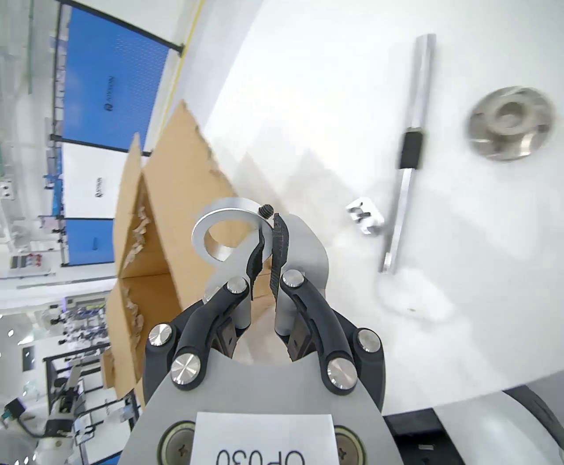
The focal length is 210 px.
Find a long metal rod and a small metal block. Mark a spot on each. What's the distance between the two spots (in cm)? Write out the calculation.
Long metal rod: pixel (407, 150), depth: about 18.2 cm
Small metal block: pixel (364, 215), depth: about 22.8 cm
Gap across the image: about 6.1 cm
Depth gap = 22.8 - 18.2 = 4.6 cm
Distance = sqrt(gap across the image^2 + depth gap^2) = sqrt(6.1^2 + 4.6^2) = 7.6 cm
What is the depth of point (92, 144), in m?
2.58
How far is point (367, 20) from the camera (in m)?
0.22
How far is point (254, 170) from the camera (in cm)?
37.2
